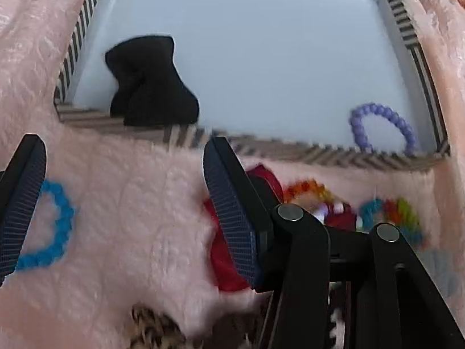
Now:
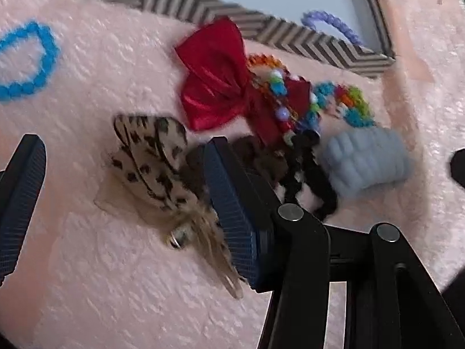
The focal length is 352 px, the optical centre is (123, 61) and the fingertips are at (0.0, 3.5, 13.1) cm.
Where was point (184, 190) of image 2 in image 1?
out of view
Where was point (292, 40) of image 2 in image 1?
[338, 159]
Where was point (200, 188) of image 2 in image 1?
out of view
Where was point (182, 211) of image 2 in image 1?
out of view
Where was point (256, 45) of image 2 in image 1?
[297, 167]
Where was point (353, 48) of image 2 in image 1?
[405, 157]
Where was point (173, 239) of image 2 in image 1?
out of view
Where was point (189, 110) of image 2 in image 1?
[219, 273]
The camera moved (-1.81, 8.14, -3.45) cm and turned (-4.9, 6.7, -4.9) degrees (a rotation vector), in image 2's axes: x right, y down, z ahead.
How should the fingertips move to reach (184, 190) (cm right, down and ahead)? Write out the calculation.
Match in image 1: out of view, so can't triangulate
Depth ≈ 17.8 cm
Right of the camera ≈ 3.3 cm
Down from the camera ≈ 6.9 cm
Offset = (right, down, depth) − fingertips = (3.3, 6.9, 17.8) − (0.0, 3.5, 13.1) = (3.3, 3.4, 4.7) cm
Would the fingertips close on that exact spot? no
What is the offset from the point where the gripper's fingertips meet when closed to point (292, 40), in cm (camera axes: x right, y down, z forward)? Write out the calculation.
Match in image 1: (338, 159)
Lens distortion: too large to triangulate
Depth ≈ 27.1 cm
Right of the camera ≈ 14.3 cm
Down from the camera ≈ -1.8 cm
Offset = (right, down, depth) − fingertips = (14.3, -1.8, 27.1) − (0.0, 3.5, 13.1) = (14.3, -5.3, 14.0) cm
Would the fingertips close on that exact spot? no
